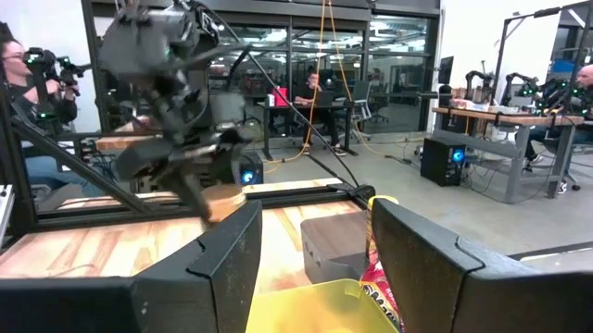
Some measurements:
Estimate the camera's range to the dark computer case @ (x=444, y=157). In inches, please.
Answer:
136.2in.
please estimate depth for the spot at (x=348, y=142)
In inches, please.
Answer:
200.7in.
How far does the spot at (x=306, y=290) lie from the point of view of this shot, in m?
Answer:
0.363m.
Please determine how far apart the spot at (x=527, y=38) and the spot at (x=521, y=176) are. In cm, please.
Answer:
174.9cm.
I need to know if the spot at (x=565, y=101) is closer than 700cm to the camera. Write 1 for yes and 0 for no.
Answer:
1
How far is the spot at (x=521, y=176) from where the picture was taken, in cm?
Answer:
306.9cm.
